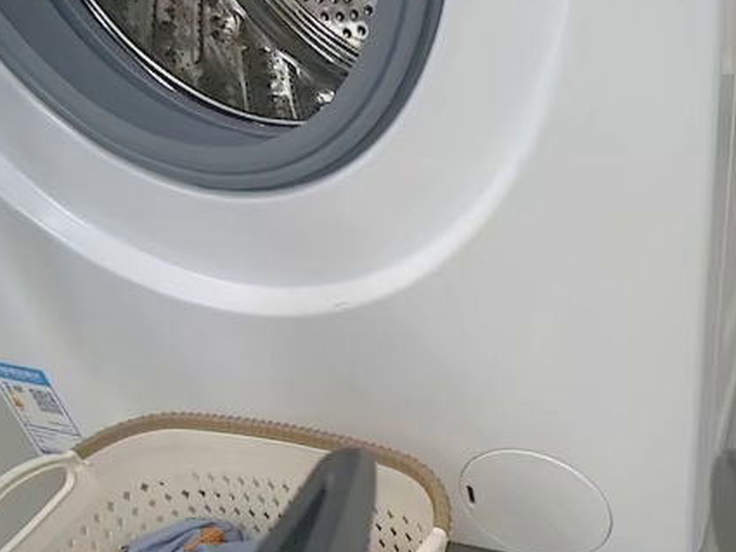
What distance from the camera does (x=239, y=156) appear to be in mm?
512

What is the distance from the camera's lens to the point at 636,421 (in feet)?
1.513

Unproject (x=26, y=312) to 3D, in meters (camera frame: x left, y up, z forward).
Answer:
(0.242, -0.027, 0.666)

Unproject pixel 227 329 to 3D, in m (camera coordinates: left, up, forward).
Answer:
(0.089, -0.035, 0.576)

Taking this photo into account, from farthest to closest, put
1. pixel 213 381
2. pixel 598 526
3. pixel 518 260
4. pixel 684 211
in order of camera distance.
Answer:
pixel 213 381 → pixel 598 526 → pixel 518 260 → pixel 684 211

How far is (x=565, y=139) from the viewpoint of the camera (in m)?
0.391

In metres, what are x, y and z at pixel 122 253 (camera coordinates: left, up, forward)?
(0.157, 0.014, 0.594)

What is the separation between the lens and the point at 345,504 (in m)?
0.091

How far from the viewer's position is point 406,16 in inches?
16.26

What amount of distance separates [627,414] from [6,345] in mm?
483

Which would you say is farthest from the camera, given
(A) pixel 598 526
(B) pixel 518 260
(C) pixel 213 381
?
(C) pixel 213 381

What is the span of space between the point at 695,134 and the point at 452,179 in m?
0.133

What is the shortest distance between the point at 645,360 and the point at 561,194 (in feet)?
0.335

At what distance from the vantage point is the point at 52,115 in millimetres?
565

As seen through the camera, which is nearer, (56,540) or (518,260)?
(518,260)

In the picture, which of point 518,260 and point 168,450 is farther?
point 168,450

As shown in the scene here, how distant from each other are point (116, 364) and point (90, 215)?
117mm

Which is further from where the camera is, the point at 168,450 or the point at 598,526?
the point at 168,450

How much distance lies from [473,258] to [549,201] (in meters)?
0.058

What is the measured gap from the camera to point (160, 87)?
57.8 cm

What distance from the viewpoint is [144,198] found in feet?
1.864

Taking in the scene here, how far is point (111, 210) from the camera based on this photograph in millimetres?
585

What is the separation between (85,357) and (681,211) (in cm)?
45.6
